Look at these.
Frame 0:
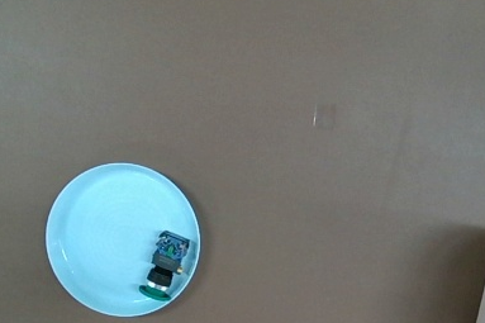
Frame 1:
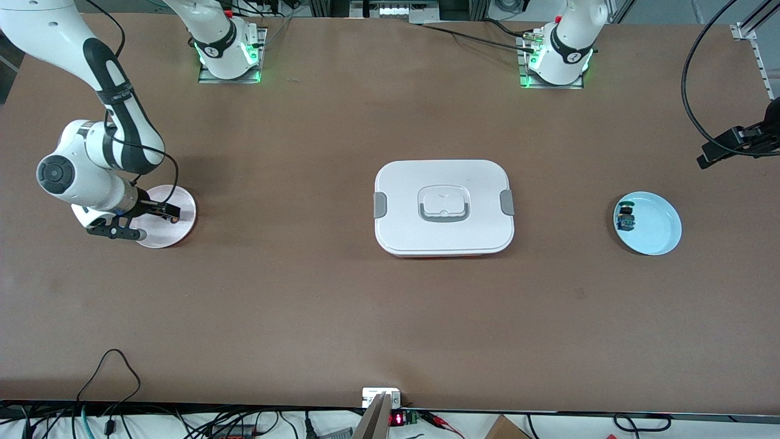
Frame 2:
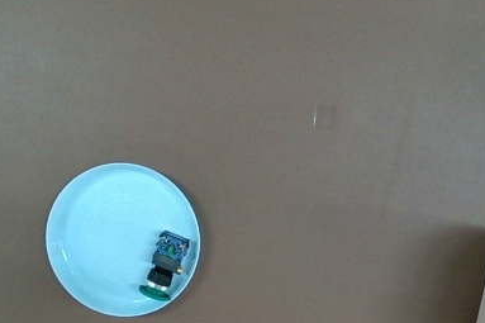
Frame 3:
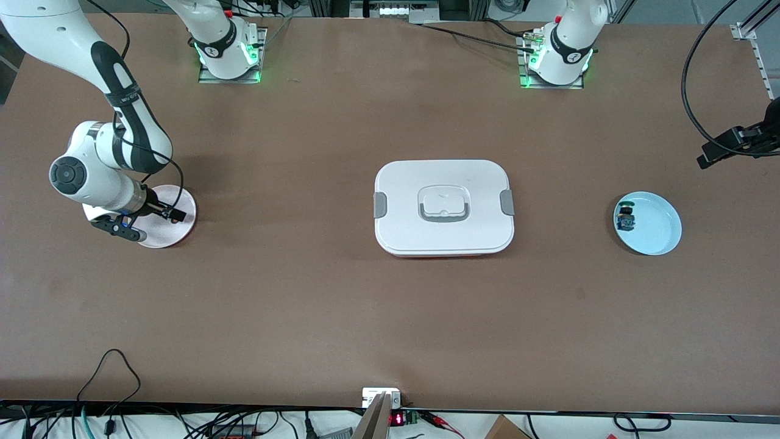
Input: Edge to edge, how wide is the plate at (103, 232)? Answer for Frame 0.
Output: 19 centimetres.
